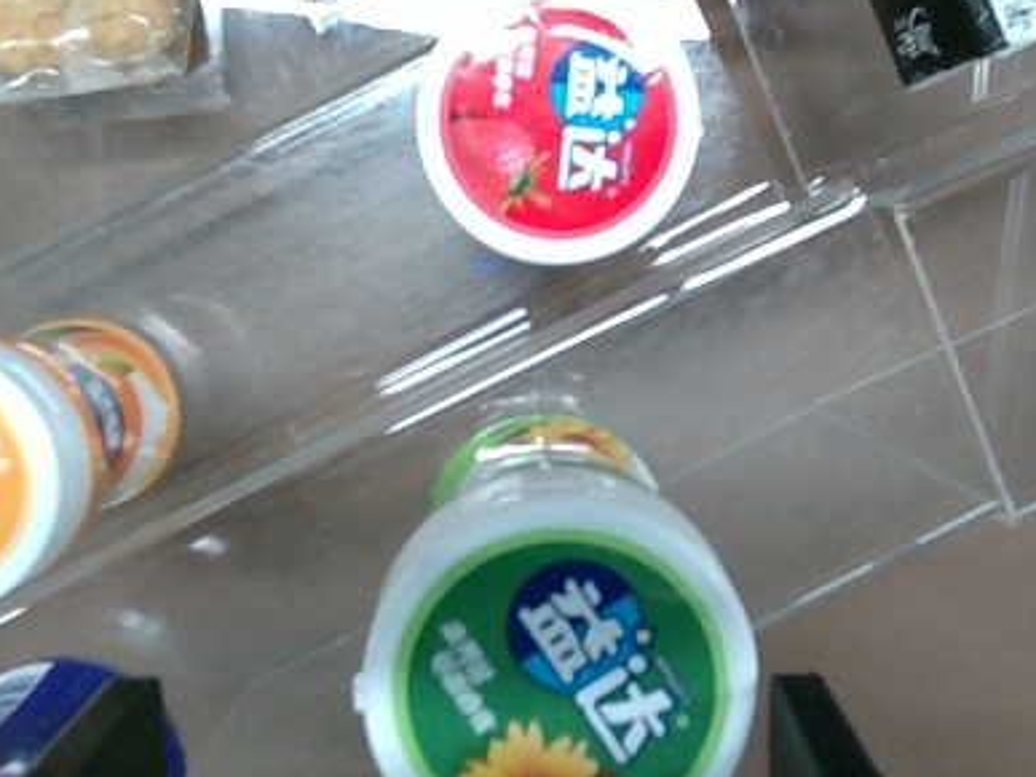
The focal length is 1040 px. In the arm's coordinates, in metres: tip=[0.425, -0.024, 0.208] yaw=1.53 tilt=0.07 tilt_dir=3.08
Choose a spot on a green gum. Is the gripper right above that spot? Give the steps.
Green gum: at (558, 681)
Spot straight below the gripper: (477, 685)
Error right in the image ≈ 0.013 m
Error up in the image ≈ 0.008 m
Image right, in the arm's axes = (cos(yaw), sin(yaw)) = (cos(1.53), sin(1.53)) = (0.041, 0.999)
Image up, in the arm's axes = (-sin(yaw), cos(yaw)) = (-0.999, 0.041)
Move = error right × image right + error up × image up = 0.013 × (0.041, 0.999) + 0.008 × (-0.999, 0.041) = (-0.007, 0.013) m
Goal = tip + move = (0.425, -0.024) + (-0.007, 0.013) = (0.418, -0.011) m
Length of the move = √((-0.007)² + 0.013²) = 0.015 m
Lined up (within 0.02 m)? 0.015 < 0.02, so yes
